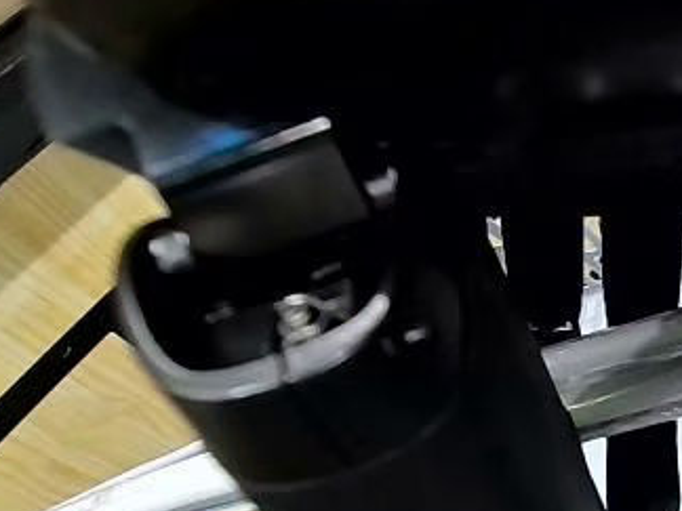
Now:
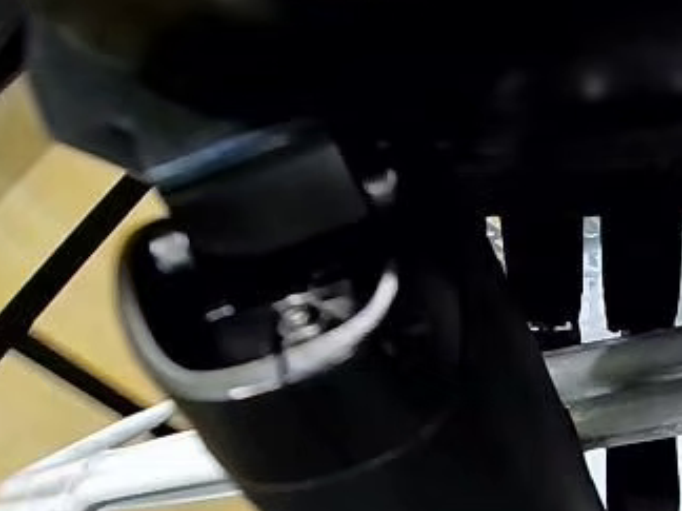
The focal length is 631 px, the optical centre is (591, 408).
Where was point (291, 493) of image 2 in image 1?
on the gripper
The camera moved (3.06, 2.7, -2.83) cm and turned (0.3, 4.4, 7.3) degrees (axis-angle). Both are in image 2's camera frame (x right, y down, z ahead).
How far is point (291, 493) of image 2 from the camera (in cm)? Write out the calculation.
Match in image 1: it moves with the camera, so can't triangulate
Estimated depth: about 6.0 cm
